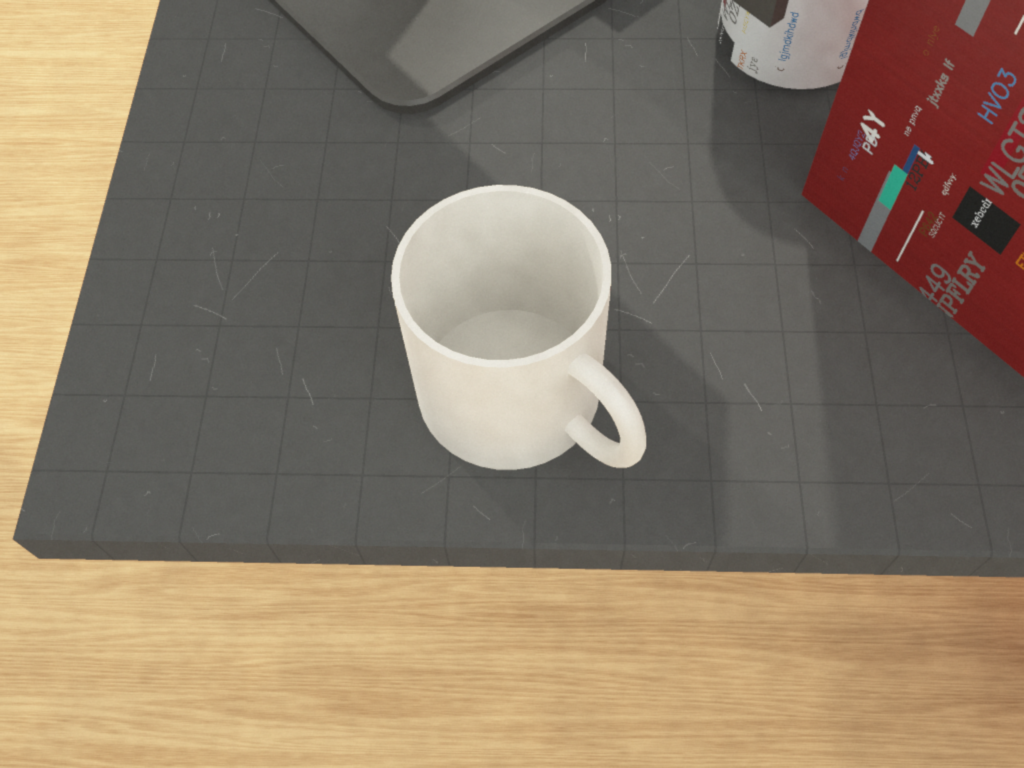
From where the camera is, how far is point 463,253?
1.439ft

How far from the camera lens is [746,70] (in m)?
0.55

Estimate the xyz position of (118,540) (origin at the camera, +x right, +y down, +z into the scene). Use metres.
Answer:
(-0.170, 0.068, 0.443)

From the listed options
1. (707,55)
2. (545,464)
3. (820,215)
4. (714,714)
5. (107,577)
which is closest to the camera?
(545,464)

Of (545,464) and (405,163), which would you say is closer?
(545,464)

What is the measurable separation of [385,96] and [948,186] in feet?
0.93

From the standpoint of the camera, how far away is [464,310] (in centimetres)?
47.6

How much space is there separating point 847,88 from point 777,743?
0.73 meters

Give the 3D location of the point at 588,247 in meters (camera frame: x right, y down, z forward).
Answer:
(0.030, -0.054, 0.407)

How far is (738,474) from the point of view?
1.467 ft

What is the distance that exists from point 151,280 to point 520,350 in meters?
0.19

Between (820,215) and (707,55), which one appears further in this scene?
(707,55)

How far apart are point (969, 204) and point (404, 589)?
2.512 ft

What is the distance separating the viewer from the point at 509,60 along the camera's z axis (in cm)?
56.5

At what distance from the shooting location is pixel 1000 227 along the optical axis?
16.70 inches

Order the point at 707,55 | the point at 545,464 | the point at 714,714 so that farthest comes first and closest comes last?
1. the point at 714,714
2. the point at 707,55
3. the point at 545,464

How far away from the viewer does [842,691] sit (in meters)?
1.01

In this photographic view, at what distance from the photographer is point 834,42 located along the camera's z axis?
1.698 feet

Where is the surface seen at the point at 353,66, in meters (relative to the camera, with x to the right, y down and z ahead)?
(-0.086, -0.172, 0.556)

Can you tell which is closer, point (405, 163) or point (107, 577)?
point (405, 163)

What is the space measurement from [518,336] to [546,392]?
0.291 ft

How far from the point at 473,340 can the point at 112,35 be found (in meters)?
1.23

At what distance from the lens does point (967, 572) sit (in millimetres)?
447
